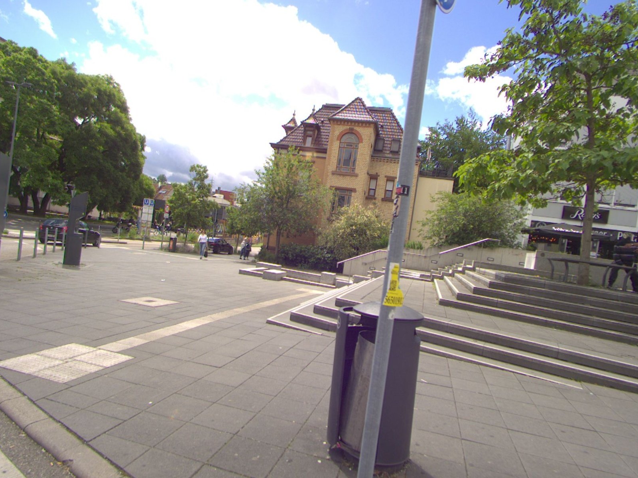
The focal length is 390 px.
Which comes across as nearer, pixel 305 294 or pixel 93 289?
pixel 93 289

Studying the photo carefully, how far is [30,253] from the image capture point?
14758 mm

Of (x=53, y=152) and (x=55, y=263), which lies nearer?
(x=55, y=263)

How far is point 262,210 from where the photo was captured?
25.6 m

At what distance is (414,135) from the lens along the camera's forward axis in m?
1.94

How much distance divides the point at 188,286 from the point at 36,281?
336 centimetres

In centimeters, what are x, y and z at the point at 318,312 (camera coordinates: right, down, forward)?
(-2, 127, 698)

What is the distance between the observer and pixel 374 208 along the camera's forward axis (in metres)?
26.7

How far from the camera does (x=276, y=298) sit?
33.3ft

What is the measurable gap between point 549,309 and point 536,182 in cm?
312

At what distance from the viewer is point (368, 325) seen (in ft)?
21.4

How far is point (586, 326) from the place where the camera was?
7.08 metres

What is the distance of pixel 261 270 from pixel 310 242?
13.0m

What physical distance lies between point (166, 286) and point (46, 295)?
3.03 metres

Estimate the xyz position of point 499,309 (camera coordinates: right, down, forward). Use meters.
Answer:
(3.48, 1.32, 7.71)

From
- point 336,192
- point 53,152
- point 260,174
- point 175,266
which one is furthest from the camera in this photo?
point 53,152

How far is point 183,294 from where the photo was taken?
28.9ft

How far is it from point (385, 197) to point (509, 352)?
24.8m

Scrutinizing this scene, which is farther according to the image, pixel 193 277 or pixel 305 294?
pixel 193 277

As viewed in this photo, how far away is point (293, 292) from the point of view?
40.0ft

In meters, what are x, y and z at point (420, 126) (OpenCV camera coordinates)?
(0.48, -0.52, 1.92)

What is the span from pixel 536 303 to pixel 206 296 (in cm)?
699

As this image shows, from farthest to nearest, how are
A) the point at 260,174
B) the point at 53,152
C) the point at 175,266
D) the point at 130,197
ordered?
the point at 130,197 > the point at 53,152 > the point at 260,174 > the point at 175,266
